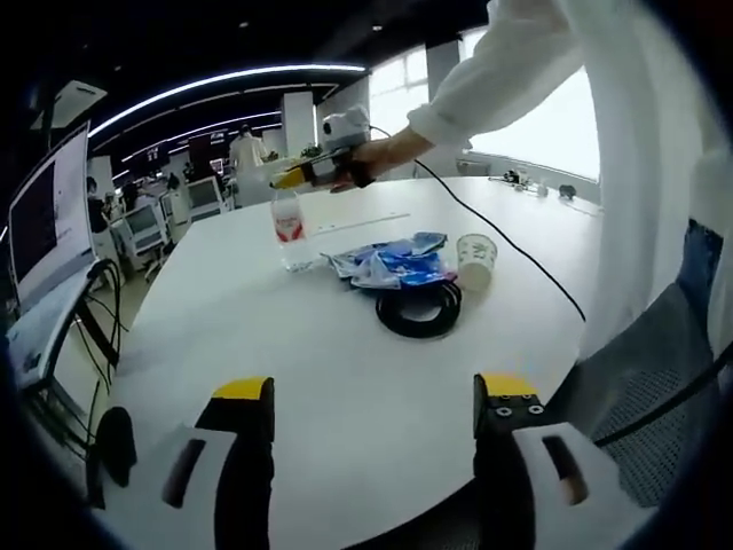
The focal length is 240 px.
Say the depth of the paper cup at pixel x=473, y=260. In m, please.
0.327 meters
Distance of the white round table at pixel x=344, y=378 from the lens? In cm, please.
22.7 centimeters
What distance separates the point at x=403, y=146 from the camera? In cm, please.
36.6 centimeters
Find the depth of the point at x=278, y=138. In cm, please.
526.1 centimeters
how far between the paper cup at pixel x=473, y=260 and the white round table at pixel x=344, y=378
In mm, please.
235 millimeters
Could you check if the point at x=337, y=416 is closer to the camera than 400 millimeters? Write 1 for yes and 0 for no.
1
